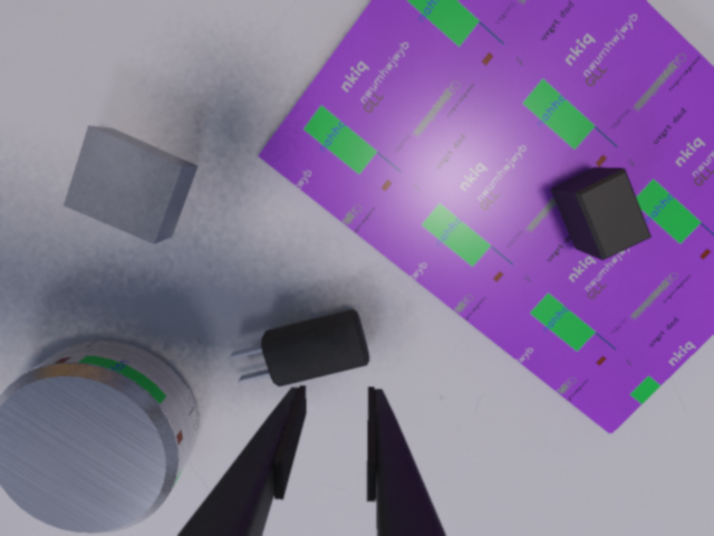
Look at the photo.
The estimated depth of pixel (x=455, y=452) from the camera is 25 centimeters.
The real-world distance between the can at (x=95, y=437) and the book at (x=484, y=155) is approximately 21 centimeters.
The distance between the lens and the plug at (x=310, y=348) is 21 centimeters.
The range from the camera to the block at (x=129, y=184) is 20 centimeters.
The book at (x=484, y=155) appears at a camera distance of 20 centimeters.
The estimated depth of the can at (x=95, y=437) from the camera is 21 centimeters.
